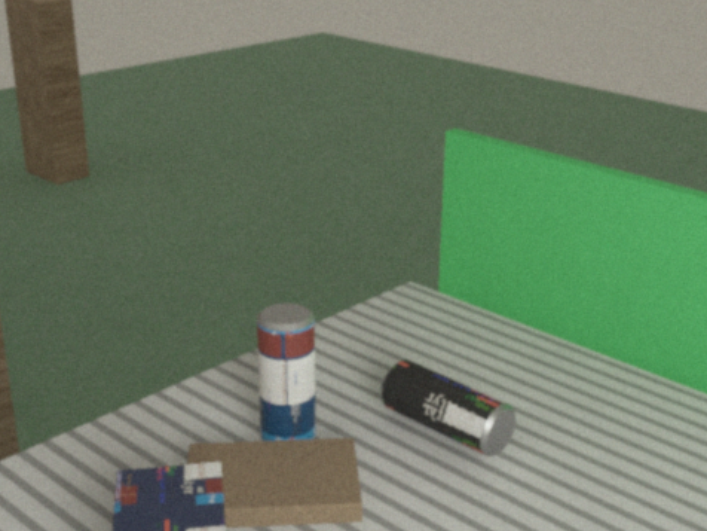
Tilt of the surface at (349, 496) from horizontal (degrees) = 1
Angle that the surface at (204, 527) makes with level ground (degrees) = 0
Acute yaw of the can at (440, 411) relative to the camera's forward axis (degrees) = 46
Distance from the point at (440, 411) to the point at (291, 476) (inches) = 6.4
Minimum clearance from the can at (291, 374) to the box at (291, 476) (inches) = 0.3
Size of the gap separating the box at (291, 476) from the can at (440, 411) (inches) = 2.7
